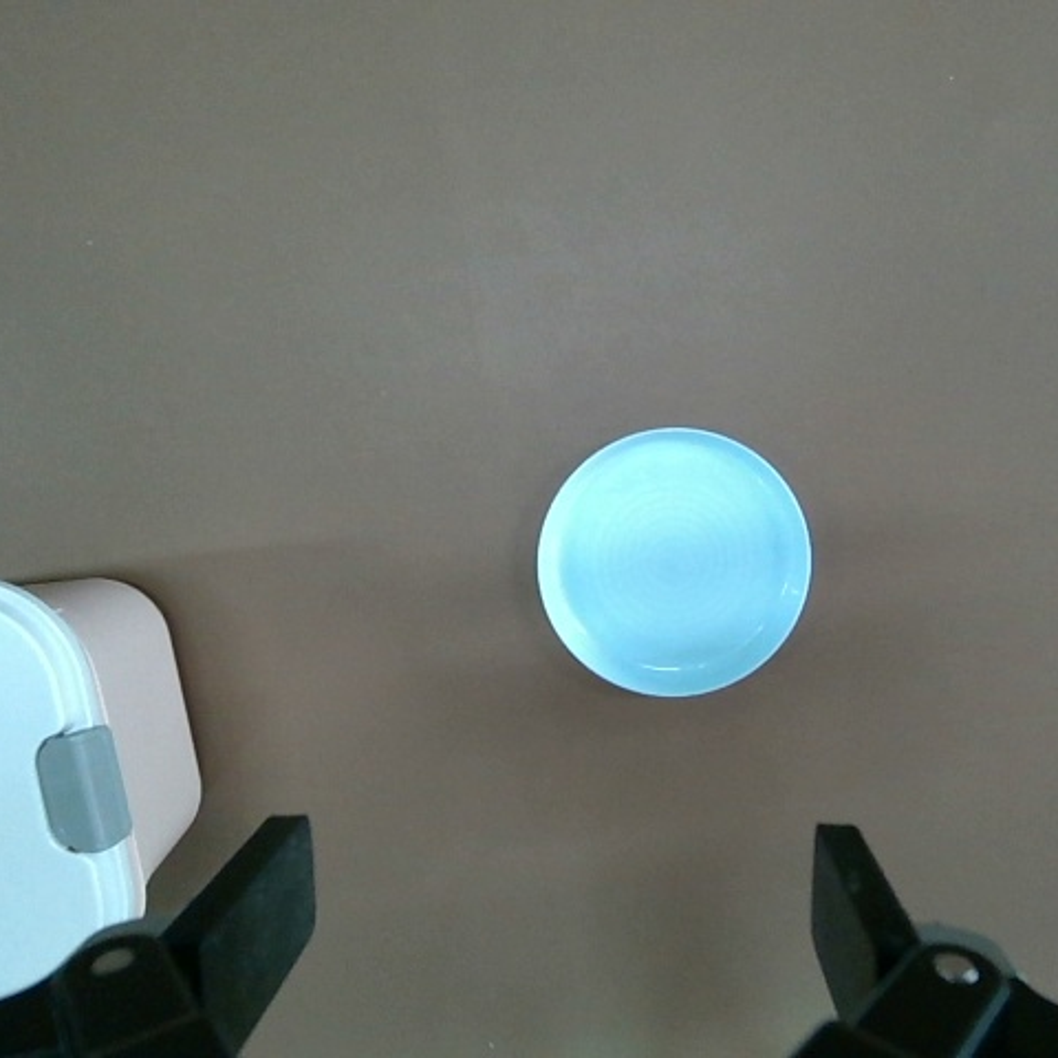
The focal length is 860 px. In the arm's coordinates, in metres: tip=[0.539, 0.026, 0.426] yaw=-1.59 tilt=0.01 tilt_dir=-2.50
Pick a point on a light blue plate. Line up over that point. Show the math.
Light blue plate: at (673, 545)
Spot straight below the gripper: (602, 544)
Offset right in the picture ~ 0.048 m
Offset up in the picture ~ -0.002 m
Picture right, in the arm's axes = (cos(yaw), sin(yaw)) = (cos(-1.59), sin(-1.59)) = (-0.019, -1.000)
Picture up, in the arm's axes = (-sin(yaw), cos(yaw)) = (1.000, -0.019)
Move = offset right * picture right + offset up * picture up = 0.048 * (-0.019, -1.000) + (-0.002) * (1.000, -0.019) = (-0.003, -0.048) m
New position = tip + move = (0.539, 0.026) + (-0.003, -0.048) = (0.536, -0.022) m
Distance to move = sqrt((-0.003)**2 + (-0.048)**2) = 0.048 m
Lined up before moving (within 0.02 m)? 0.048 >= 0.02, so no
